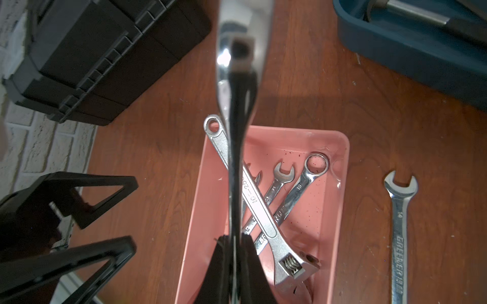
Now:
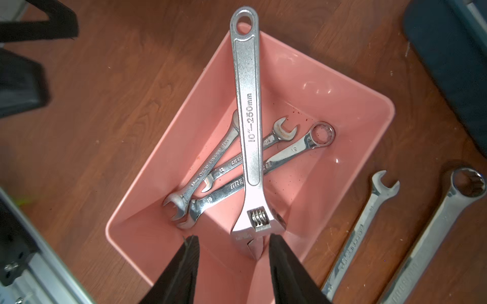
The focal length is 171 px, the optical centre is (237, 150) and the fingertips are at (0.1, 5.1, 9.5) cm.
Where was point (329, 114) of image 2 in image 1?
[314, 144]
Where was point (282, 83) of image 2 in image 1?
[263, 139]
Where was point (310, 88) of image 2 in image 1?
[285, 137]
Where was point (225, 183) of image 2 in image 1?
[255, 238]
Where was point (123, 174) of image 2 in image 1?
[177, 260]
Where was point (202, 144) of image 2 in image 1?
[225, 212]
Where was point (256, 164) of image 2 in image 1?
[267, 219]
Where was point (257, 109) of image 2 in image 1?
[247, 176]
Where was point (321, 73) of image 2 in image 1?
[285, 132]
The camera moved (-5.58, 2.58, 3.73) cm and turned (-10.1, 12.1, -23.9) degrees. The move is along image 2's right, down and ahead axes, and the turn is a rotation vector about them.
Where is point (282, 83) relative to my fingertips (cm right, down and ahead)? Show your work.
In image 1: (263, 139)
Lens distortion: small
Without the rotation = (263, 139) rotated by (10.1, -12.1, 23.9) degrees = (236, 113)
Disparity in x = 236 - 282 = -46 px
Pixels from centre = 236 - 237 = -1 px
Depth = (focal length × move right - pixels from centre × move ahead) / disparity = (171 × (-5.58) - (-1) × 3.73) / (-46) = (-954.18 - (-3.73)) / (-46) = -950.45 / (-46) = 20.7 cm
Right of the camera ≈ 5.5 cm
Down from the camera ≈ -7.5 cm
Offset = (right, down, depth) - fingertips = (5.5, -7.5, 20.7) - (0.1, 5.1, 9.5) = (5.4, -12.6, 11.2) cm
Is that point where the fingertips would close? no
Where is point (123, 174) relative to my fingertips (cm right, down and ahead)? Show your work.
In image 1: (177, 260)
Lens distortion: small, but non-square pixels can throw off triangulation
Depth ≈ 26.5 cm
Right of the camera = (x - centre x) × depth / focal length = (123 - 237) × 26.5 / 171 = -17.7 cm
Down from the camera = (y - centre y) × depth / focal length = (174 - 150) × 26.5 / 171 = 3.7 cm
Offset = (right, down, depth) - fingertips = (-17.7, 3.7, 26.5) - (0.1, 5.1, 9.5) = (-17.8, -1.4, 17.0) cm
Is that point where the fingertips would close? no
